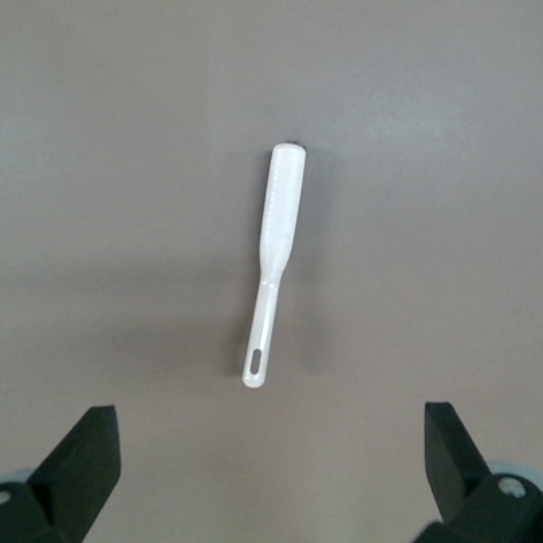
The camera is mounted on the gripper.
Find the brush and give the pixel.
(274, 255)
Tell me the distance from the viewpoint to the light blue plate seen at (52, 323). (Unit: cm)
not in the image
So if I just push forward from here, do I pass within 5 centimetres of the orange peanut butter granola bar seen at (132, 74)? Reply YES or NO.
orange peanut butter granola bar not visible
